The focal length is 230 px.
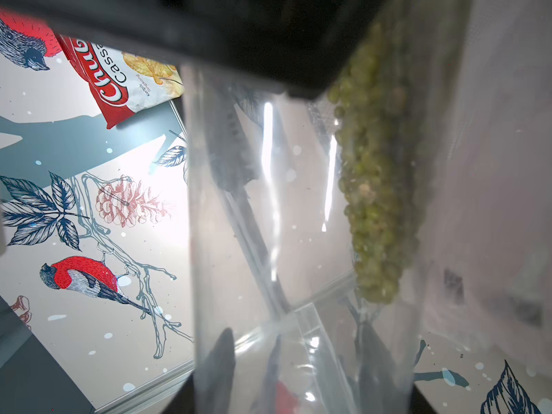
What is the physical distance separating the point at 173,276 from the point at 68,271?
22.4cm

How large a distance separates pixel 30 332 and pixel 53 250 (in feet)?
0.66

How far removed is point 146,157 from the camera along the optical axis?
0.54m

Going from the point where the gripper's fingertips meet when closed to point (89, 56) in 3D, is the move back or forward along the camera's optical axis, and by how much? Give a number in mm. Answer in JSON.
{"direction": "forward", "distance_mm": 310}

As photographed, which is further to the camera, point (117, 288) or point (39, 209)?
point (117, 288)

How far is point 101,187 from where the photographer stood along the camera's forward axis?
54.0 centimetres

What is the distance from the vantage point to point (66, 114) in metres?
0.49

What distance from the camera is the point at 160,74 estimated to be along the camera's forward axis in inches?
16.13

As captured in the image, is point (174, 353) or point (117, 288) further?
point (174, 353)

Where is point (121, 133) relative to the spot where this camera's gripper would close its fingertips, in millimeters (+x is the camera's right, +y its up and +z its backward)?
(-334, 196, -421)

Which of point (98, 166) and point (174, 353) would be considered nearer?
point (98, 166)

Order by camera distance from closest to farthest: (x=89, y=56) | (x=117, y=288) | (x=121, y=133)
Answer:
(x=89, y=56), (x=121, y=133), (x=117, y=288)

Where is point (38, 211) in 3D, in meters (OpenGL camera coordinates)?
(-0.505, -0.008, -0.532)

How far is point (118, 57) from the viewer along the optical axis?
0.40 m

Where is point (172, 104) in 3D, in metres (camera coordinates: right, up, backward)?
(-0.198, 0.186, -0.461)

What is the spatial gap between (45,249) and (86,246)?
0.08m

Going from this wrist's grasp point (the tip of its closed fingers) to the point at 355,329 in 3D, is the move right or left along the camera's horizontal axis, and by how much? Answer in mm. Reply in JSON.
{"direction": "right", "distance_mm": 68}

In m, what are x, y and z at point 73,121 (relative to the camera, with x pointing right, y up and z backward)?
(-0.410, 0.163, -0.498)

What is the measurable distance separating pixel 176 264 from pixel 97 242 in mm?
176

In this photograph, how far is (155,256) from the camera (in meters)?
0.60

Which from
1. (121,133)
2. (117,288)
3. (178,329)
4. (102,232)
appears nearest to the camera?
(121,133)

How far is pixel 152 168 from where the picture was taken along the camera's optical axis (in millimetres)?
545

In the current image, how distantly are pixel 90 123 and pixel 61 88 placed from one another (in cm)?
7.1

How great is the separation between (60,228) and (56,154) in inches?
6.00

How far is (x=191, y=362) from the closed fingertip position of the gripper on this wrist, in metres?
0.72

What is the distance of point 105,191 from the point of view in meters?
0.54

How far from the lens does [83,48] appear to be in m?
0.40
